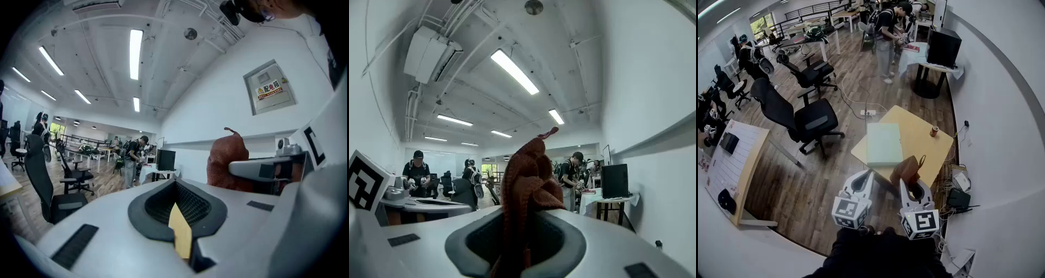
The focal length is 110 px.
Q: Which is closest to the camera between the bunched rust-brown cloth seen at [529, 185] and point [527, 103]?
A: The bunched rust-brown cloth seen at [529, 185]
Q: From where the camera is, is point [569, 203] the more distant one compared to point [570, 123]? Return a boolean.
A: False
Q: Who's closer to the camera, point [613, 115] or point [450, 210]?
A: Point [450, 210]
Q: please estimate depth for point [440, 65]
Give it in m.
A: Roughly 1.37m
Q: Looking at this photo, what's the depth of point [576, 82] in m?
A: Roughly 2.56m
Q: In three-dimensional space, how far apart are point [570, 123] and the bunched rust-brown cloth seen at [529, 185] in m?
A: Roughly 5.44m
